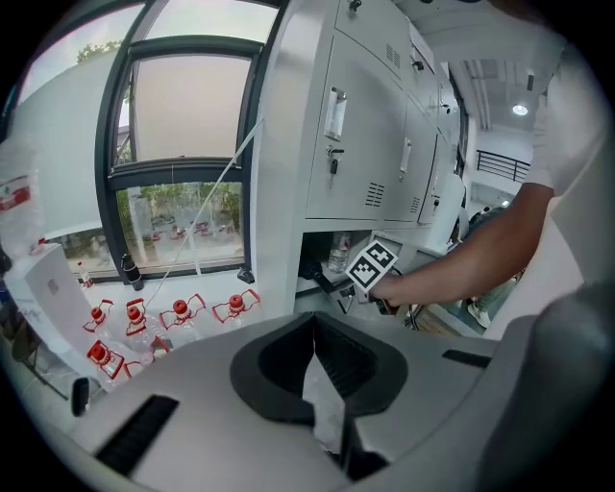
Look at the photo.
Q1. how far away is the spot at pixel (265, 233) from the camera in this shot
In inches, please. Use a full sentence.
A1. From where the picture was taken, the spot at pixel (265, 233) is about 19.2 inches away.

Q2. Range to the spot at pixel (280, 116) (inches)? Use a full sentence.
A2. Relative to the camera, the spot at pixel (280, 116) sits at a depth of 12.3 inches.

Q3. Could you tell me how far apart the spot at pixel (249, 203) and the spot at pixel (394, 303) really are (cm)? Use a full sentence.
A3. The segment joining the spot at pixel (249, 203) and the spot at pixel (394, 303) has a length of 87.9 centimetres.

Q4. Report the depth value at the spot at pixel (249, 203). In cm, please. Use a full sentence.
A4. In camera coordinates, the spot at pixel (249, 203) has a depth of 84.0 centimetres.

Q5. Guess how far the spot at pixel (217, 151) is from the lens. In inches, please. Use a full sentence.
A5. The spot at pixel (217, 151) has a depth from the camera of 27.0 inches.

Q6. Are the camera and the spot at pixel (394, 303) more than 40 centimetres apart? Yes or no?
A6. no

